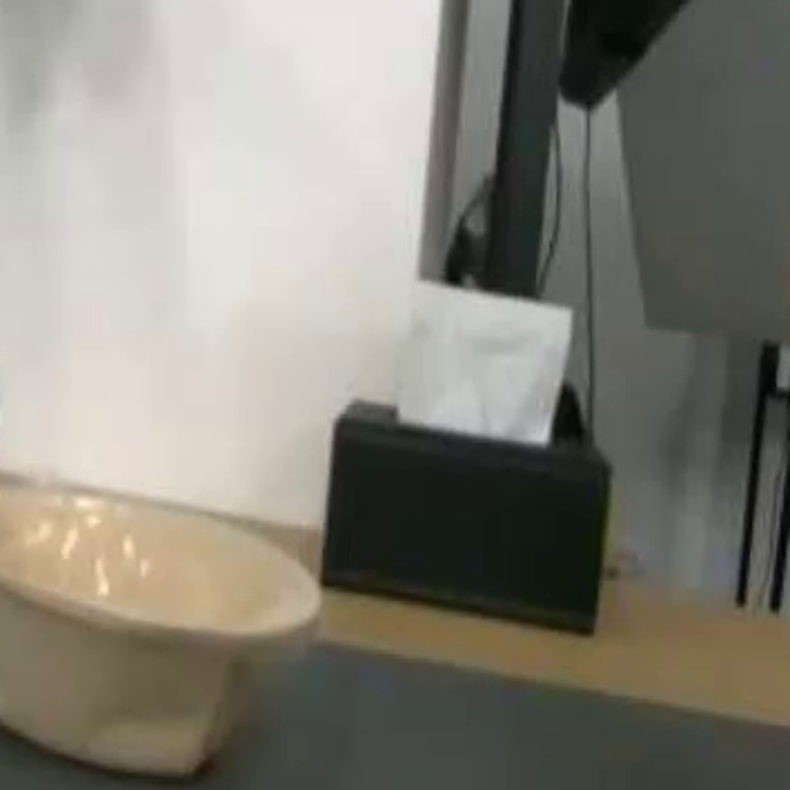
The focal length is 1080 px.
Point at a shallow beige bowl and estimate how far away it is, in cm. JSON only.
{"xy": [119, 626], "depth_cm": 43.9}
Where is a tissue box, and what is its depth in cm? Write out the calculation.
Position in the image: (446, 519)
Edge pixels: (327, 490), (603, 541)
Span in pixels = sqrt((603 - 327)^2 + (541 - 490)^2) = 281 px
True span: about 19.9 cm
Depth = focal length * true span / span in pixels = 1080 * 19.9 / 281 = 76.5 cm
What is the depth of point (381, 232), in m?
0.942
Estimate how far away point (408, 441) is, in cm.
78.2
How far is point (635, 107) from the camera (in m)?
2.137
